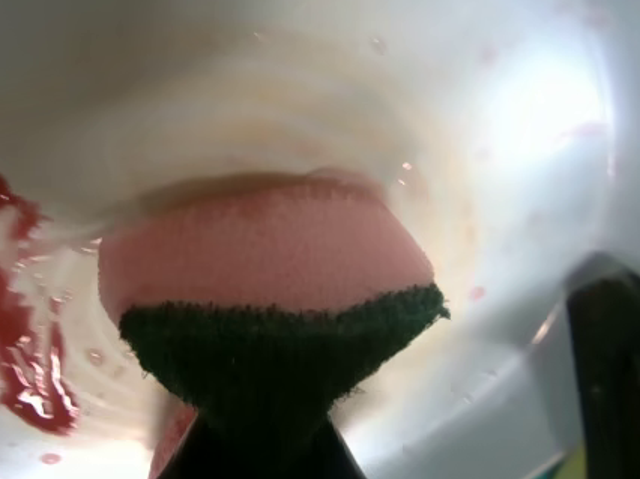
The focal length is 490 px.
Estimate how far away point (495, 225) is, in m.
0.099
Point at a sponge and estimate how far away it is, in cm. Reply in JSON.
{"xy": [269, 292], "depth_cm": 6.7}
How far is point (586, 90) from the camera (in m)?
0.081
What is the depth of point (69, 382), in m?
0.109
